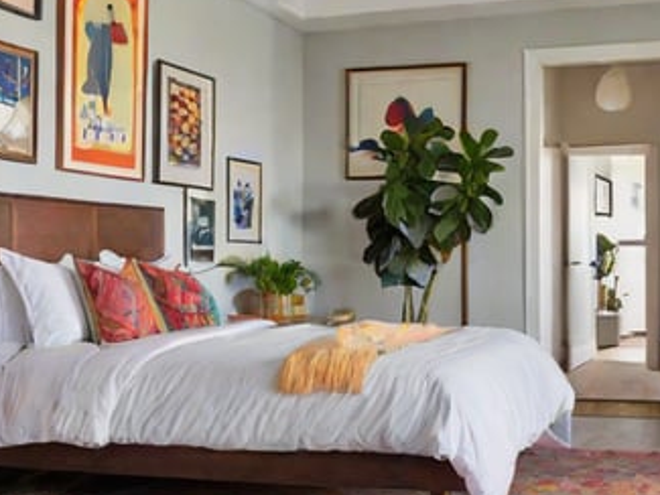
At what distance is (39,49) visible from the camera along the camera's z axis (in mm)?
4153

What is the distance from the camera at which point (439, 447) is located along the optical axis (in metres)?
2.72

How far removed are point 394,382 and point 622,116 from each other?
5504 mm

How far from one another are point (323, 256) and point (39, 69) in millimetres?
2644

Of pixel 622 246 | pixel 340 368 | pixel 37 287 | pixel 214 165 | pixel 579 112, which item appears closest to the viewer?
pixel 340 368

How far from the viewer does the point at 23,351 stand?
3597 millimetres

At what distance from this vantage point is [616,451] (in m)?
4.20

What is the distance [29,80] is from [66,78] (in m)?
0.23

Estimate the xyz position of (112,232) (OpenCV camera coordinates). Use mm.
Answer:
(-1051, -76, 4476)

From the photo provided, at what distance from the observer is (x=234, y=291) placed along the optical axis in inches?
220

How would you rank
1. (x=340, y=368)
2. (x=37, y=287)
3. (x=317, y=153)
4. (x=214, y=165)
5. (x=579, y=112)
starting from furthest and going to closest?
1. (x=579, y=112)
2. (x=317, y=153)
3. (x=214, y=165)
4. (x=37, y=287)
5. (x=340, y=368)

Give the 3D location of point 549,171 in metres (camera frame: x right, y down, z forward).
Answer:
(1.62, -0.56, 6.36)

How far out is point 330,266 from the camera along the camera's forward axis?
6.29m

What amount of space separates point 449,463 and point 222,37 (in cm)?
350

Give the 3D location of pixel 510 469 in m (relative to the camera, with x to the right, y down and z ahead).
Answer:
(0.61, 0.75, 2.92)

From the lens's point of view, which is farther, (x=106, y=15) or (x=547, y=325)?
(x=547, y=325)

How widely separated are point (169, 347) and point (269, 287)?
2.05 metres

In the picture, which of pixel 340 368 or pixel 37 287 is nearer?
pixel 340 368

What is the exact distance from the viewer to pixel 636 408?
5.41 m

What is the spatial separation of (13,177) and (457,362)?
2155mm

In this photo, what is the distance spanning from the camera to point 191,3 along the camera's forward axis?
5.19m

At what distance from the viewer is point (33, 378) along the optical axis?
11.2ft

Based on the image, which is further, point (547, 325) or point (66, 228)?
point (547, 325)
